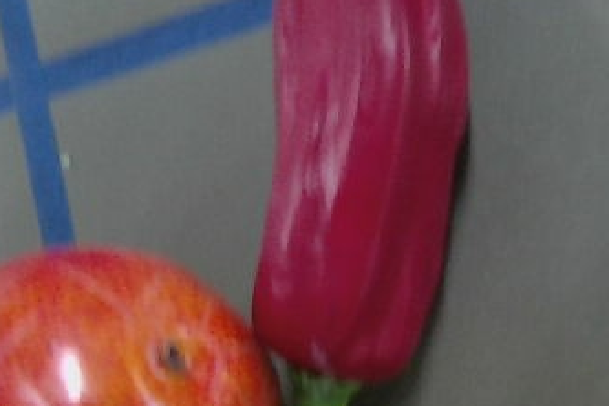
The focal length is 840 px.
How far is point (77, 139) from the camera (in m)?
0.223
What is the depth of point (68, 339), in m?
0.149
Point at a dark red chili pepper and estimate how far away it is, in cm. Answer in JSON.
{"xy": [368, 21], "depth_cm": 16.8}
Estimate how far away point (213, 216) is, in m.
0.213
